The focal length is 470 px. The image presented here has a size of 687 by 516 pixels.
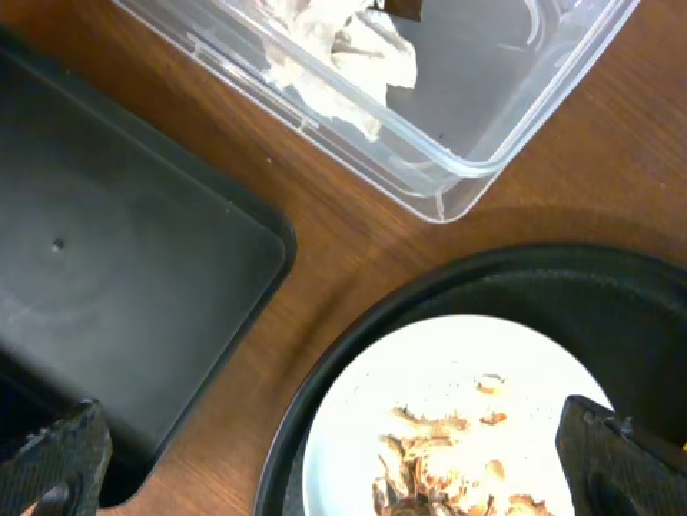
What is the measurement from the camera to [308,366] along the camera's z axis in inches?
11.41

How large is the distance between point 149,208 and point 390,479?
0.223 meters

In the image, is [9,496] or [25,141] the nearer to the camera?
[9,496]

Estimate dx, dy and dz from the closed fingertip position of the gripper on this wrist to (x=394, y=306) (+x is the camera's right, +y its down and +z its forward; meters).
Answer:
(0.033, -0.005, 0.187)

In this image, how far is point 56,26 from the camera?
0.306m

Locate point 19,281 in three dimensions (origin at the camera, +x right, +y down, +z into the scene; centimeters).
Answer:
(-20.5, 1.5, 28.9)

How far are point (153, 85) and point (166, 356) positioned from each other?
0.176m

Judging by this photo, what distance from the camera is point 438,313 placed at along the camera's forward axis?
0.290m

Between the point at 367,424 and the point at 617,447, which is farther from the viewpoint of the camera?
the point at 367,424

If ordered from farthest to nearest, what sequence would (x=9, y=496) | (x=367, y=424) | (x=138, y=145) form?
(x=138, y=145) → (x=367, y=424) → (x=9, y=496)

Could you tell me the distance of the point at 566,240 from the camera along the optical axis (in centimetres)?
30.3

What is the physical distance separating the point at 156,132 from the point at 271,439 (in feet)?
0.665

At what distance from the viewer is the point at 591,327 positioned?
293 mm

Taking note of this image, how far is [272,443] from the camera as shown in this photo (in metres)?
0.273

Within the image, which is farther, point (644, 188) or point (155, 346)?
point (644, 188)

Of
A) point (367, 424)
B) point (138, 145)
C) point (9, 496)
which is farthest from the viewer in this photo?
point (138, 145)

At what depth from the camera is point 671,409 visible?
29.0 centimetres

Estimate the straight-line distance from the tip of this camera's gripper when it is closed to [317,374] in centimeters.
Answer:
18.4

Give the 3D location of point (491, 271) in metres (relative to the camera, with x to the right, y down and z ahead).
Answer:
(0.092, 0.009, 0.290)

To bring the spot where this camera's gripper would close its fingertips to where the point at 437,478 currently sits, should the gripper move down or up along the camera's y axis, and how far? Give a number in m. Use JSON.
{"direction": "down", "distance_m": 0.095}

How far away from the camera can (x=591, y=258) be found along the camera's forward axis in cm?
28.6

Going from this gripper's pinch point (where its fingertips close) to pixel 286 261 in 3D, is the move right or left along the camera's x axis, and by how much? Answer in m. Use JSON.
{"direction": "left", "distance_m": 0.033}

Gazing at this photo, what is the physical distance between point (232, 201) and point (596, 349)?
9.74 inches

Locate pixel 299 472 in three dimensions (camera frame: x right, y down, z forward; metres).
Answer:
(-0.026, 0.128, 0.277)

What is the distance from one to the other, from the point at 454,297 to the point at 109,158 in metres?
0.238

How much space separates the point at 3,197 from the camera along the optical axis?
0.294 m

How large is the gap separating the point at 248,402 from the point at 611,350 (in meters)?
0.230
